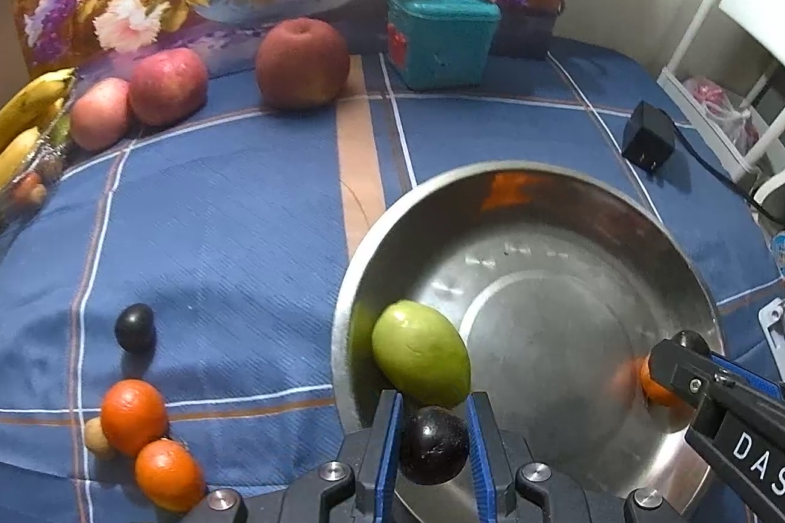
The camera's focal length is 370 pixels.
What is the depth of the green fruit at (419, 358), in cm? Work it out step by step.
True size ~ 3.6 cm
Edges: (391, 382), (455, 329)
Size in pixels = sqrt((455 - 391)**2 + (382 - 329)**2) = 83 px
Distance = focal length * true size / size in pixels = 370 * 3.6 / 83 = 16.0 cm
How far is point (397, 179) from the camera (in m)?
0.222
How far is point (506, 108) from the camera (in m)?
0.276
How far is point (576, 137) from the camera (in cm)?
27.5
